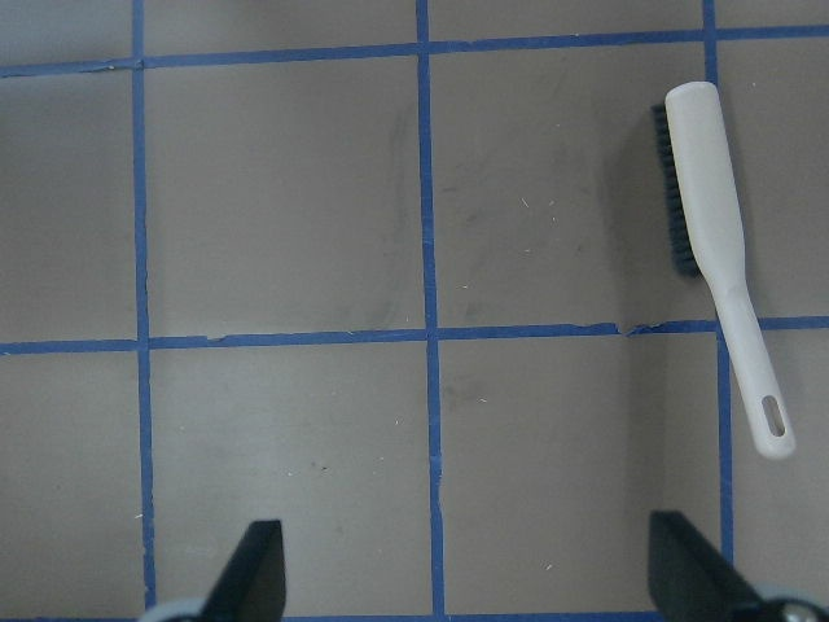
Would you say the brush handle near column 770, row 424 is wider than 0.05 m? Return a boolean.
false

